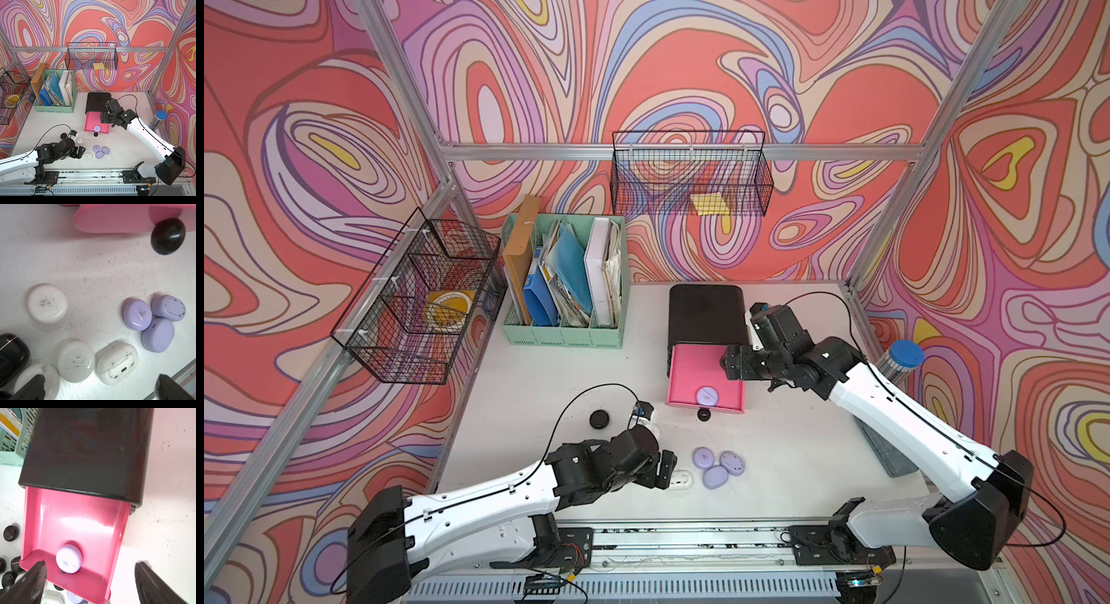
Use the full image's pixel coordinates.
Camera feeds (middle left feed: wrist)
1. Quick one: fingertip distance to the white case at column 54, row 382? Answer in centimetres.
About 8.7 cm.
